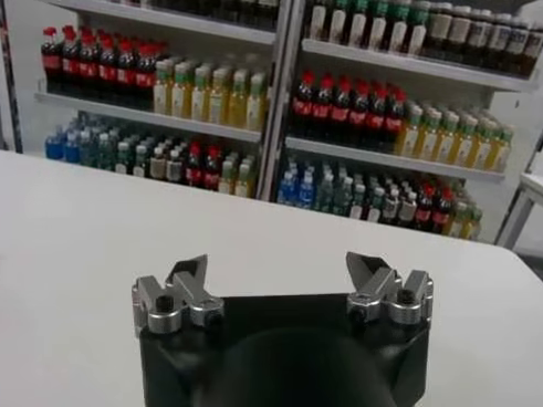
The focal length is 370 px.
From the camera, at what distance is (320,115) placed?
1.406m

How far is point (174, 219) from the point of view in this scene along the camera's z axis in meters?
0.560

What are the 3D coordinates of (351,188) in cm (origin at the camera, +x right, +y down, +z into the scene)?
(32.8, -6.1, 149.7)

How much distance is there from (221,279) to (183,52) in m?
1.447

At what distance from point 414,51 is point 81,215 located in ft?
4.090

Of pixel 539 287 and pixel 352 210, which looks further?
pixel 352 210

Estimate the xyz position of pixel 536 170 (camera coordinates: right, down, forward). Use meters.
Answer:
(1.443, -0.177, 1.923)

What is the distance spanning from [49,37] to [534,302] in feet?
5.548

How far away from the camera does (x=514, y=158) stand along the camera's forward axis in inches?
55.83

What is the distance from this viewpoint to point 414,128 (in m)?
1.388

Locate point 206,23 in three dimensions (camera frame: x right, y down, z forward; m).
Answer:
(-0.229, -0.631, 1.302)

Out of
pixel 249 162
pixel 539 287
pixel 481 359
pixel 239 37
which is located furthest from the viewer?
pixel 249 162

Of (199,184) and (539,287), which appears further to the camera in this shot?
(199,184)

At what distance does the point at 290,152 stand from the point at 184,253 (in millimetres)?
1241

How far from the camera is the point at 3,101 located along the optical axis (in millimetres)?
2123

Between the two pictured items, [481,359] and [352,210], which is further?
[352,210]

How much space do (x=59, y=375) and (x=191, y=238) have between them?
24.5 cm

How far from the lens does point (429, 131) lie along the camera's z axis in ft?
4.542

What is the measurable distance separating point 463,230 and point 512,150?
37.4cm

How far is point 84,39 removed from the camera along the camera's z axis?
1419mm

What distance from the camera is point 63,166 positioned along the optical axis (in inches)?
26.23

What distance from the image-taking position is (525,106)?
1.381 m

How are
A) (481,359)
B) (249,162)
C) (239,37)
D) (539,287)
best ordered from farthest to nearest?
(249,162) → (239,37) → (539,287) → (481,359)
